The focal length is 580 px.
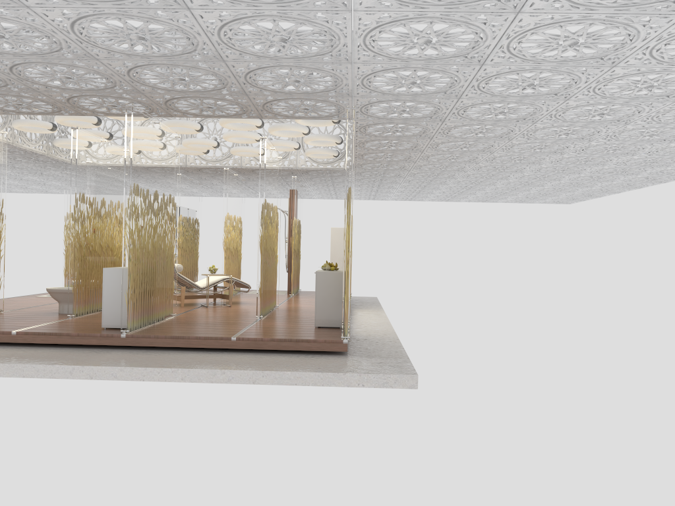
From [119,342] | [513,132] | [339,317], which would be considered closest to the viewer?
[119,342]

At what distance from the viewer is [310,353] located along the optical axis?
6565 mm

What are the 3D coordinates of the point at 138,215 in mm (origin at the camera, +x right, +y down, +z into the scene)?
(-2328, -444, 6847)

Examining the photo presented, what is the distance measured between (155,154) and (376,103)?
2.85 meters

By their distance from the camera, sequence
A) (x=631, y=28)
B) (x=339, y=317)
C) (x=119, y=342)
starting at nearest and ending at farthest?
(x=631, y=28) → (x=119, y=342) → (x=339, y=317)

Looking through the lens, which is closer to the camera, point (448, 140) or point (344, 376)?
point (344, 376)

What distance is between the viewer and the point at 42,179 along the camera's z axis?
16.1 meters

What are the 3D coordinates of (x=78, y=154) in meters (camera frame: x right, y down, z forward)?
(-3.53, -1.34, 7.97)

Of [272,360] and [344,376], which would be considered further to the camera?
[272,360]

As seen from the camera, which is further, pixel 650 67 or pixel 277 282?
pixel 277 282

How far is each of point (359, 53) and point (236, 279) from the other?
237 inches

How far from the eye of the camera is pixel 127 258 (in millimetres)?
6720

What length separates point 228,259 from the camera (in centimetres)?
1182

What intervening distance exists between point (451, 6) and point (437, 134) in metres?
4.64

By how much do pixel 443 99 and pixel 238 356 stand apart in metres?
3.75

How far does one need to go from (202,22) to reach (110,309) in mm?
3755

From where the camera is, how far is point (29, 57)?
18.5 ft

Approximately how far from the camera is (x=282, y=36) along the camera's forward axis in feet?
16.3

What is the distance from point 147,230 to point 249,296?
5272 mm

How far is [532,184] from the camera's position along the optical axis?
576 inches

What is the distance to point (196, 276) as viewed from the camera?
554 inches

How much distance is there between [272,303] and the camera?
30.6ft

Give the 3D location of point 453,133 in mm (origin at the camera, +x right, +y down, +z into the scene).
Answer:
(1732, -1792, 8754)
